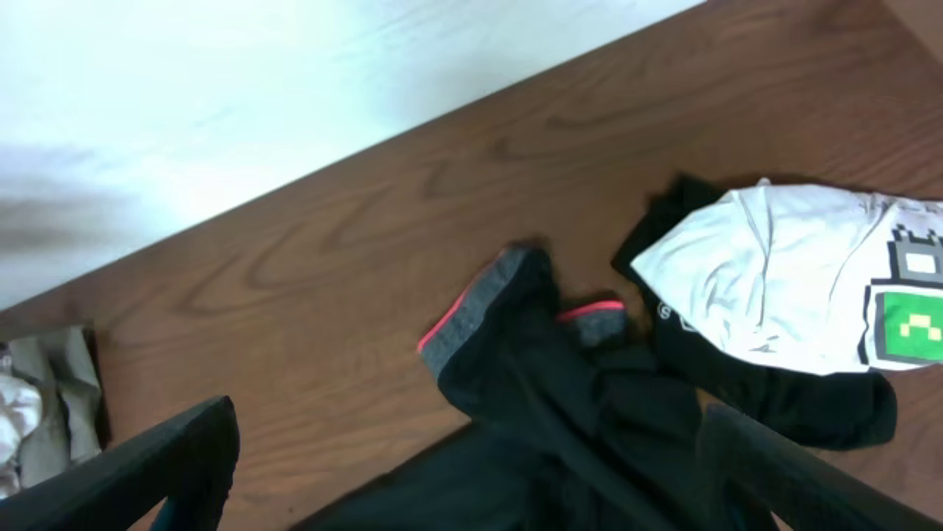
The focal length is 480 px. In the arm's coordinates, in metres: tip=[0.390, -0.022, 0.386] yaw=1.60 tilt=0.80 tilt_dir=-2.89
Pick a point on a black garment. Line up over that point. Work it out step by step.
Black garment: at (833, 412)
Where the gripper would land: (553, 436)
Error right in the picture ~ 0.219 m
Error up in the picture ~ 0.020 m
Picture right, in the arm's axes = (cos(yaw), sin(yaw)) = (cos(1.60), sin(1.60)) = (-0.029, 1.000)
Picture up, in the arm's axes = (-sin(yaw), cos(yaw)) = (-1.000, -0.029)
Move = error right * picture right + error up * picture up = 0.219 * (-0.029, 1.000) + 0.020 * (-1.000, -0.029) = (-0.026, 0.218) m
New position = tip + move = (0.390, -0.022) + (-0.026, 0.218) = (0.364, 0.196) m
Distance to move = sqrt((-0.026)**2 + 0.218**2) = 0.220 m
Lined up before the move (within 0.02 m)? 0.220 >= 0.02, so no
